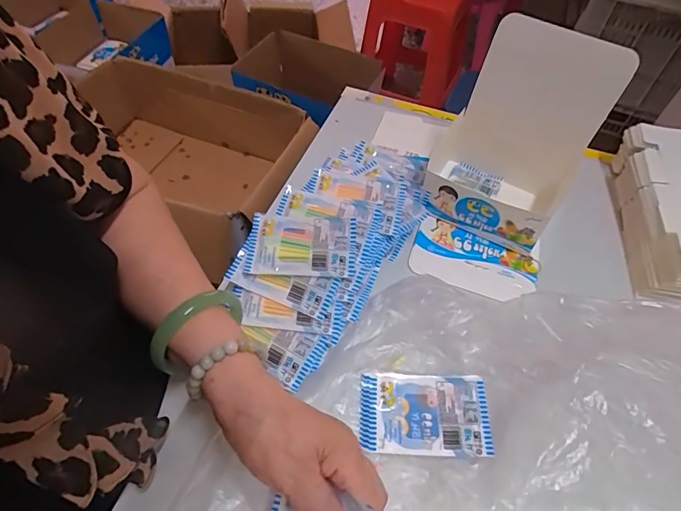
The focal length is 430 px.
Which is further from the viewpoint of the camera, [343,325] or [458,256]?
[458,256]

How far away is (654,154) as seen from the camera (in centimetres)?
54.0

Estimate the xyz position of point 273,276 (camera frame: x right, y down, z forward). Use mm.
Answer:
(-64, 20, 407)

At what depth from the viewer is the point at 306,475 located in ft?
0.85

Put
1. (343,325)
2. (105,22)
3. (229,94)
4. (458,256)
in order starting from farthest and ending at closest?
(105,22) → (229,94) → (458,256) → (343,325)

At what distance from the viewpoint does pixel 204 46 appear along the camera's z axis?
1.52 meters

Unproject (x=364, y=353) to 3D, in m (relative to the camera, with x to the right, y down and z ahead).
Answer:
(0.023, 0.092, 0.401)

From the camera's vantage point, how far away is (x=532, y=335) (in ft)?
1.23

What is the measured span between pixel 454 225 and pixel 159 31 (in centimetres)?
107.9

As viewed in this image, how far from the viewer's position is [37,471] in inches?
9.05

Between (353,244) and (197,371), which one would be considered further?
(353,244)

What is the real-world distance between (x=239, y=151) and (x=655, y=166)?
2.425ft

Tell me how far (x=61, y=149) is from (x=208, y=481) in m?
0.27

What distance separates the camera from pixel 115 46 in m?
1.29

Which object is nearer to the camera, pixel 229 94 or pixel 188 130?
pixel 229 94

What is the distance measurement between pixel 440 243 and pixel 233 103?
56.1cm

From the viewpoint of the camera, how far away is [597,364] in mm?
340

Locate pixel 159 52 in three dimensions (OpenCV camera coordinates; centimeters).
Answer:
(-51.5, -57.7, 121.8)

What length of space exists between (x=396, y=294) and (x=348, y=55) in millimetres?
859

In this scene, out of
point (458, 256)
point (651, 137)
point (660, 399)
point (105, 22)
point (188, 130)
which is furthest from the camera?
point (105, 22)

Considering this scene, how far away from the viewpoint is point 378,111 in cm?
67.8

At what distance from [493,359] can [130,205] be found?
34.5 cm

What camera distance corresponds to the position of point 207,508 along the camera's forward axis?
0.34m
